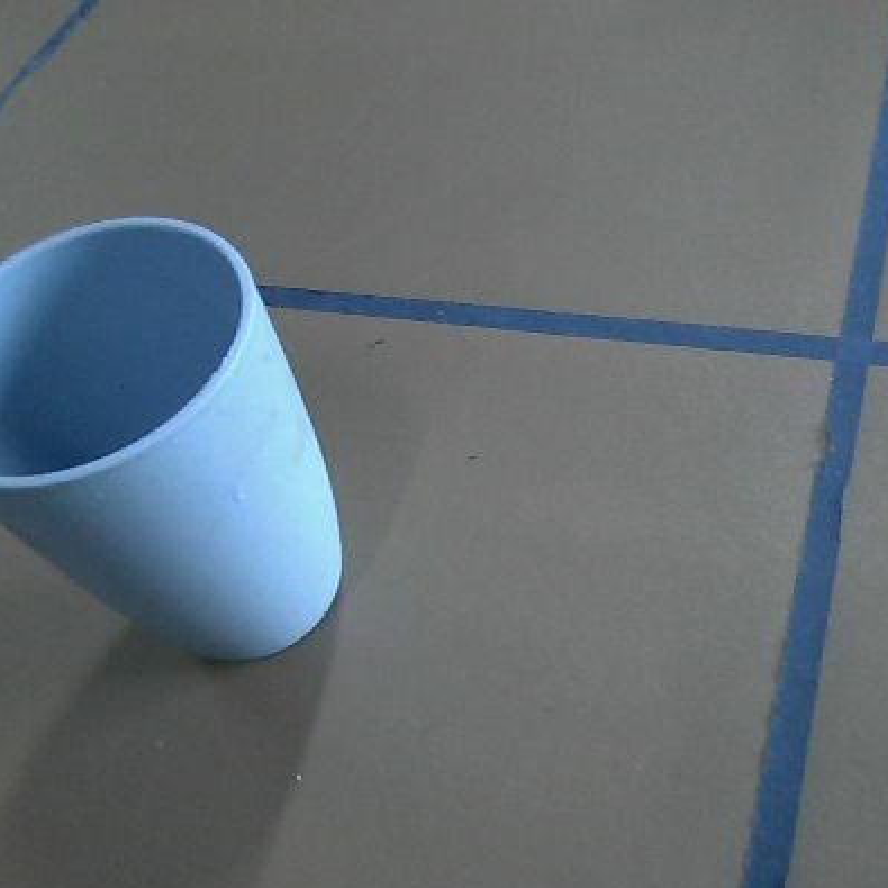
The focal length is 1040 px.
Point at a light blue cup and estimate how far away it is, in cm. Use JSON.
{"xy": [104, 387], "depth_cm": 28.0}
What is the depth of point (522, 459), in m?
0.326
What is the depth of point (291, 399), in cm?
24.9
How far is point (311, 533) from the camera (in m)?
0.277
